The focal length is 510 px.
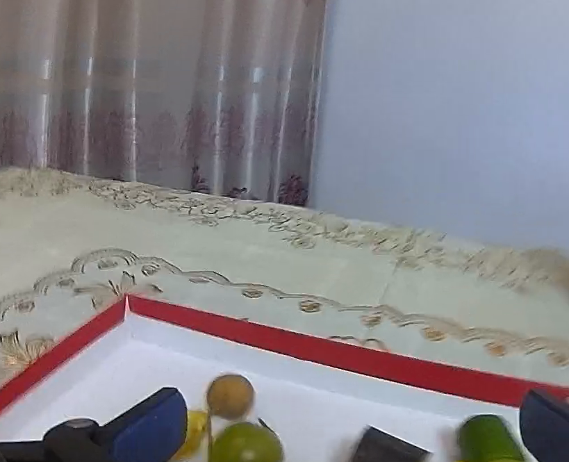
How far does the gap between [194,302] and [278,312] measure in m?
0.072

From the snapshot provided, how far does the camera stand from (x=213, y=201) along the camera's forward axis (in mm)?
697

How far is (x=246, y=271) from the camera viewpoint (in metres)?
0.496

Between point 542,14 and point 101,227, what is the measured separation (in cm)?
100.0

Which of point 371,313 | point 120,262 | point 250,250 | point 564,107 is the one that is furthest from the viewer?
point 564,107

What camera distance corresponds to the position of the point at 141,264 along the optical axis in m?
0.494

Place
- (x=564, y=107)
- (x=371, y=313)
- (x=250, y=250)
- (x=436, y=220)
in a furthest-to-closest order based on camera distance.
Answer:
(x=436, y=220), (x=564, y=107), (x=250, y=250), (x=371, y=313)

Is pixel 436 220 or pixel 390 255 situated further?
pixel 436 220

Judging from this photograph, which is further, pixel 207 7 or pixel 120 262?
pixel 207 7

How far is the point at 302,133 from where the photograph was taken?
4.740 ft

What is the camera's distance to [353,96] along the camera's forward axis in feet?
4.419

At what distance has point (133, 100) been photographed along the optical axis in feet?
3.468

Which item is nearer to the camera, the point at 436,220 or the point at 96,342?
the point at 96,342

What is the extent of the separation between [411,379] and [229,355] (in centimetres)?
12.0

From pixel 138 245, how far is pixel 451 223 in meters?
0.897

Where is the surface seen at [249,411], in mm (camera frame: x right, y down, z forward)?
(-22, 102, 284)

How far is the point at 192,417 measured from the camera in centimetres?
26.0

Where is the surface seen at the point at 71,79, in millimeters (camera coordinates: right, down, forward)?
(-451, -319, 993)

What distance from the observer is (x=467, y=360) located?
0.366 metres

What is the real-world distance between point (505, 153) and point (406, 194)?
0.927 feet

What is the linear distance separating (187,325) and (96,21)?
0.899 m

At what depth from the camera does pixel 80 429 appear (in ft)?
0.290

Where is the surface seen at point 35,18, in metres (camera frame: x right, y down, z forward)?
(-0.494, -0.415, 0.867)
